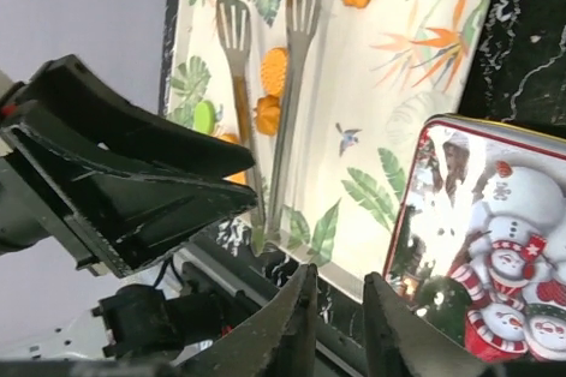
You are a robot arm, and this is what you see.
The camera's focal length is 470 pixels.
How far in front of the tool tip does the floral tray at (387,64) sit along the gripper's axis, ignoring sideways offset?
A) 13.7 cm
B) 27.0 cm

B) 27.0 cm

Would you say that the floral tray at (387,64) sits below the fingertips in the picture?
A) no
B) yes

A) no

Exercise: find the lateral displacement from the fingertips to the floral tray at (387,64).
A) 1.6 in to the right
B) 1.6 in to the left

A) 1.6 in to the right

